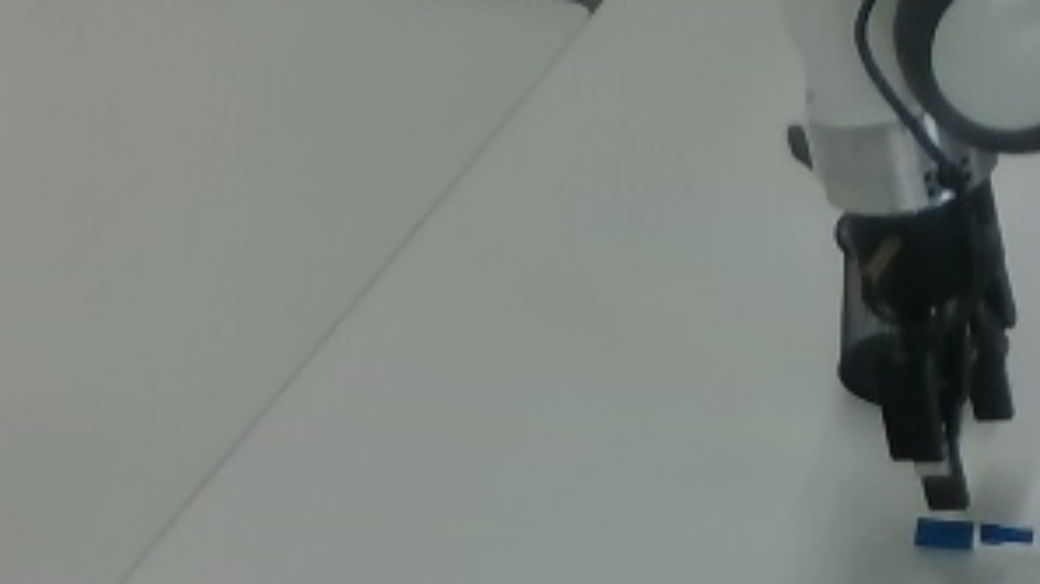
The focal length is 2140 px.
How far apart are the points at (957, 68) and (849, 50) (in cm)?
11.5
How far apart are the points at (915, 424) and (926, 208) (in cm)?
11.6
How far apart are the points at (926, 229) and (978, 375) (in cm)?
15.0
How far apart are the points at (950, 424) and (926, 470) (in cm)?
2.9
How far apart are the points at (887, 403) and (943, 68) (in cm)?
21.6
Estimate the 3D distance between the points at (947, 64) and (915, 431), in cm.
24.9
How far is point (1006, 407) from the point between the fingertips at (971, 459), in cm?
4.4
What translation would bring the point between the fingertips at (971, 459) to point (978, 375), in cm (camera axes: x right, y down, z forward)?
0.8, -4.6, 1.9
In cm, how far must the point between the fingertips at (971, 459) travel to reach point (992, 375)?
5.1
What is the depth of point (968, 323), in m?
1.087
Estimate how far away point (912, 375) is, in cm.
105.6
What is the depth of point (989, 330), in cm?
112.9
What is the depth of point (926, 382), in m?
1.055
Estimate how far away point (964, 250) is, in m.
1.056
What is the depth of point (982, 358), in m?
1.166
